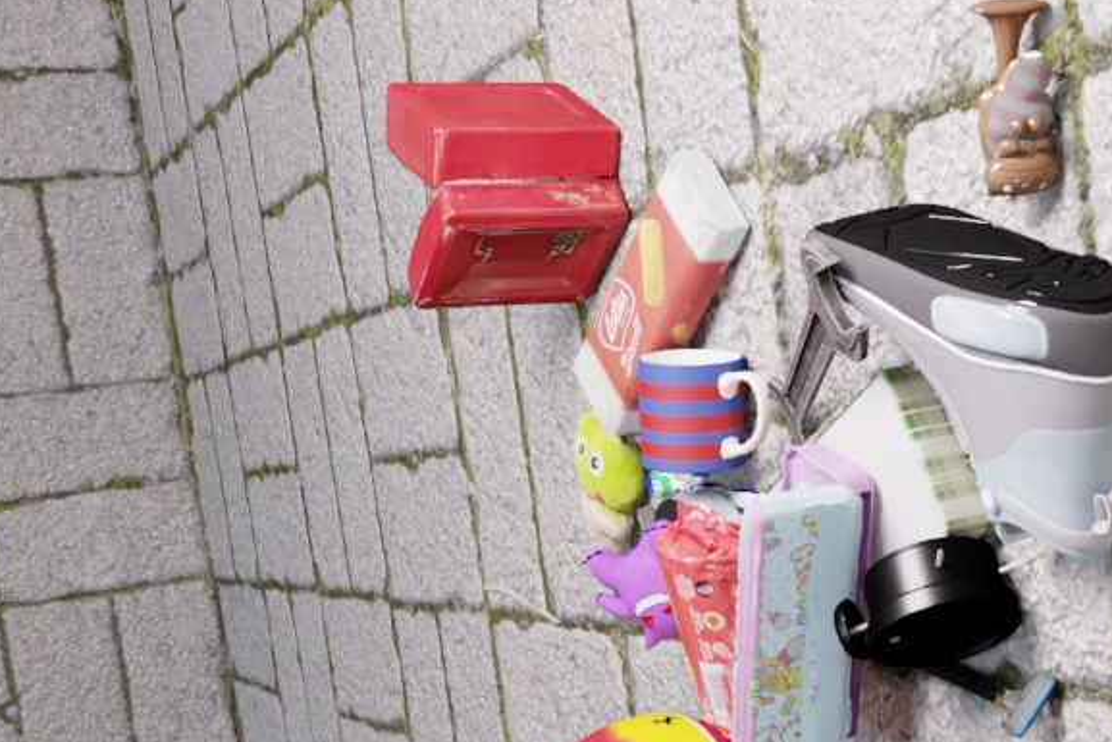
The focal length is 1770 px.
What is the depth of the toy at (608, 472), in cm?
144.0
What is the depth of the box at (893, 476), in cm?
109.4
